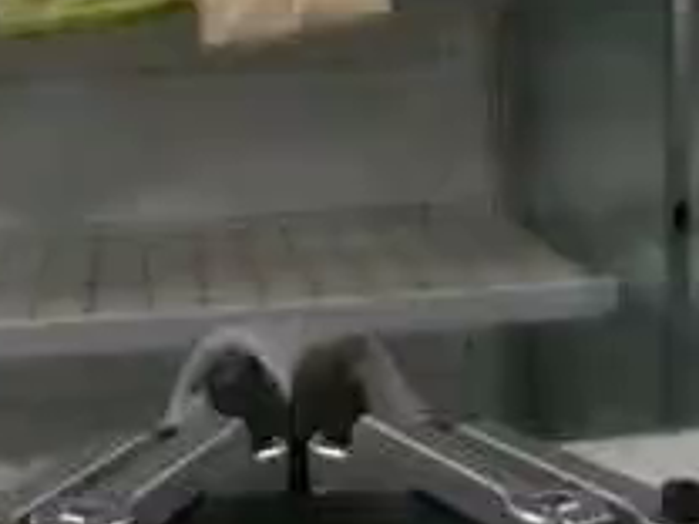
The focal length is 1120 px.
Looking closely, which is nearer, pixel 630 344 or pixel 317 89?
pixel 630 344

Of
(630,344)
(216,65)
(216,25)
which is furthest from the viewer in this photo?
(216,65)

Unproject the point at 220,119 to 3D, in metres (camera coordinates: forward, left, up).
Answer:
(1.440, 0.171, 0.187)

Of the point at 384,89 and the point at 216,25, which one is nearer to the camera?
the point at 216,25

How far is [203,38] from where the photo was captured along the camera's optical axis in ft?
3.401

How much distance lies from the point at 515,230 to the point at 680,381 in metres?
0.347

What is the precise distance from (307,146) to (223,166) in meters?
0.114

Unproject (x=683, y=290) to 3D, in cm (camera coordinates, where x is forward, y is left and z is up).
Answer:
(108.5, -31.3, -2.5)

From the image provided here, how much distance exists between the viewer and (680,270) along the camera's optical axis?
42.59 inches

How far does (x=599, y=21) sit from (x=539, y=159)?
0.924ft

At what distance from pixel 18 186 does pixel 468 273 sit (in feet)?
1.976

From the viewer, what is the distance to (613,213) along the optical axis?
1210 millimetres

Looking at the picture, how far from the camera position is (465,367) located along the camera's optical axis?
152.7 cm

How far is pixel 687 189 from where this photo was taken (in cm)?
106.3

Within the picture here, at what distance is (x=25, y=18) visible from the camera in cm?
100.6

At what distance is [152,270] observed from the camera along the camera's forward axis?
1.249m

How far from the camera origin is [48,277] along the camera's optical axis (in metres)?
1.230

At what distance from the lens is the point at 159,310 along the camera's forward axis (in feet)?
3.654

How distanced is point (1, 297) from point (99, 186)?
30.6 cm

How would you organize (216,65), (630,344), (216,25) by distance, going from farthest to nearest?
1. (216,65)
2. (630,344)
3. (216,25)

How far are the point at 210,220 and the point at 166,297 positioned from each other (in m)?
0.331

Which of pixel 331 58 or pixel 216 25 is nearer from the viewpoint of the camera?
pixel 216 25

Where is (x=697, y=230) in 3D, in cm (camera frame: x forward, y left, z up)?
(107.1, -32.3, 3.2)
